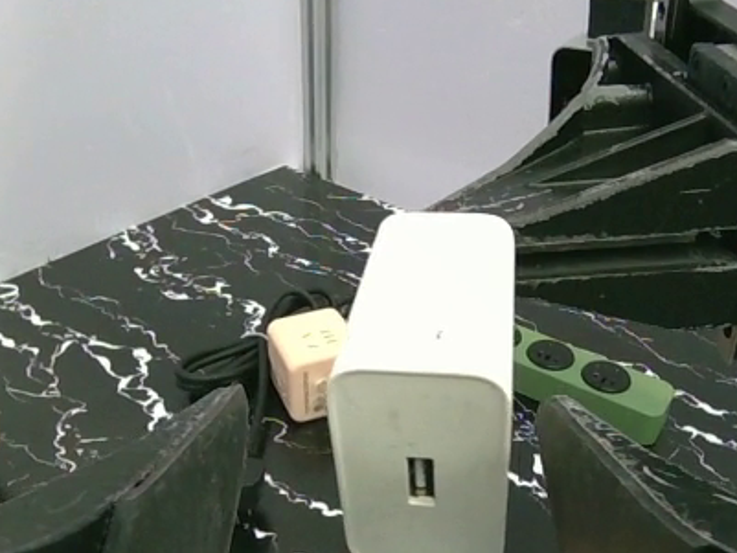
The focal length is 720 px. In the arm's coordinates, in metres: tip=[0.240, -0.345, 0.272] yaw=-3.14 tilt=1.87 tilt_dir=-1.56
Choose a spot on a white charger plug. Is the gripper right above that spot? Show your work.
White charger plug: pixel (423, 377)
Where the gripper would land: (394, 417)
Gap right in the image ≈ 0.004 m
Gap up in the image ≈ -0.020 m, ignoring height (the point only appears above the landing spot because of the viewpoint)
Image right, in the arm's axes = (cos(yaw), sin(yaw)) = (cos(-3.14), sin(-3.14)) = (-1.000, -0.002)
Image up, in the arm's axes = (-sin(yaw), cos(yaw)) = (0.002, -1.000)
Move = gap right × image right + gap up × image up = 0.004 × (-1.000, -0.002) + (-0.020) × (0.002, -1.000) = (-0.004, 0.020) m
Target = tip + move = (0.240, -0.345) + (-0.004, 0.020) = (0.236, -0.325) m
Distance to move = √((-0.004)² + 0.020²) = 0.02040 m
Lined up (within 0.02 m)? 0.02040 ≥ 0.02, so no
